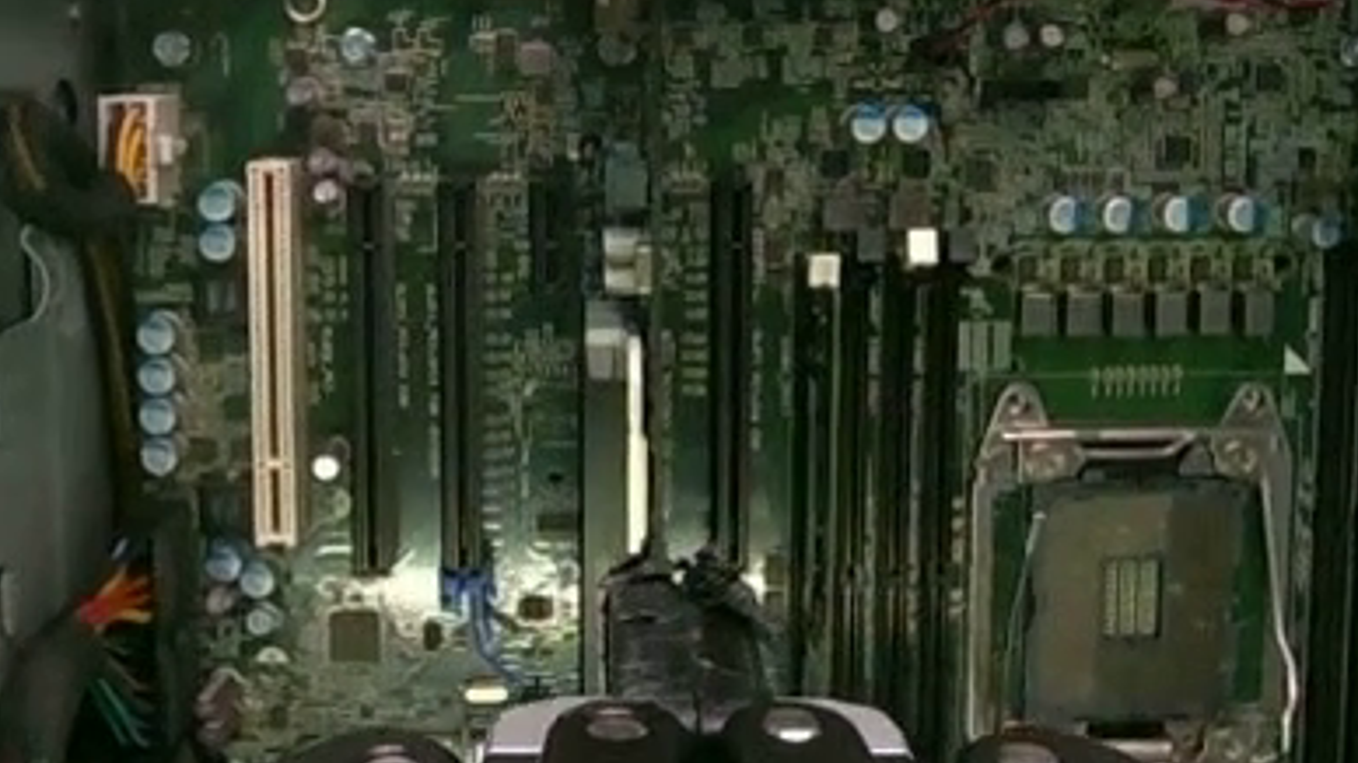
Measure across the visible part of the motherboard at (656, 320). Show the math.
True span ≈ 27.4 cm
Endpoints: (142, 305), (1328, 341)
Span in pixels = √((1328 - 142)² + (341 - 305)²) = 1187 px
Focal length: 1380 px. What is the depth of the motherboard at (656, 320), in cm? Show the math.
Depth = focal length · true span / span in pixels = 1380 · 27.4 / 1187 = 31.9 cm
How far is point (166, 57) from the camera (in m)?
0.308
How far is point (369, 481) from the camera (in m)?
0.312
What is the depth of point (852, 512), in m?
0.319
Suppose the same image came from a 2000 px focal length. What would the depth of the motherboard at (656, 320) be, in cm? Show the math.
Depth = focal length · true span / span in pixels = 2000 · 27.4 / 1187 = 46.2 cm
